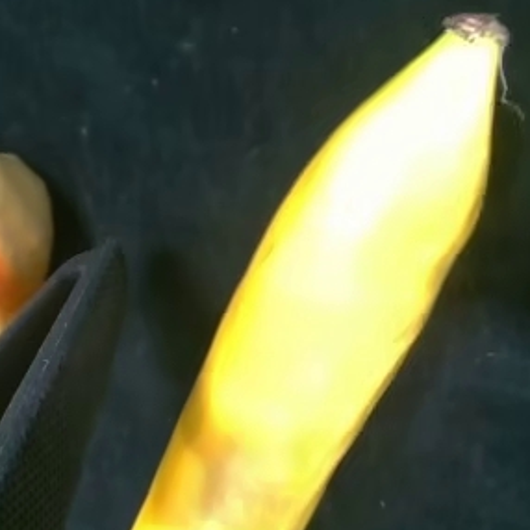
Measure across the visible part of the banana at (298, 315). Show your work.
Real span ≈ 3.2 cm
Edges: (240, 285), (398, 366)
Span in pixels = √((398 - 240)² + (366 - 285)²) = 178 px
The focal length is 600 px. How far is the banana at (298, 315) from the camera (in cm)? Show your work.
Distance = focal length × real span / span in pixels = 600 × 3.2 / 178 = 10.8 cm
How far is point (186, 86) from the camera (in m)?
0.121
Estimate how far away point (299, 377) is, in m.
0.104
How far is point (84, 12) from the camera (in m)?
0.116
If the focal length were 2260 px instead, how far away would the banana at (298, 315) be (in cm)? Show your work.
Distance = focal length × real span / span in pixels = 2260 × 3.2 / 178 = 40.6 cm
